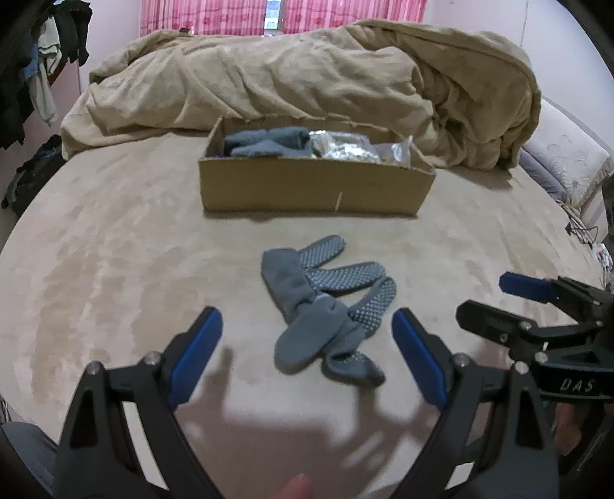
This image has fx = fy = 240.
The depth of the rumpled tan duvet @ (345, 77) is 0.322 m.
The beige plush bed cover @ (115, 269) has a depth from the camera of 0.167 m.
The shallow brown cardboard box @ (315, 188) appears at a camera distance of 0.228 m.
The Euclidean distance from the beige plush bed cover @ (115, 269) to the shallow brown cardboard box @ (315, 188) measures 0.212 m.
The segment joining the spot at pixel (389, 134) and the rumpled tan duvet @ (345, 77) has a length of 0.137 m.
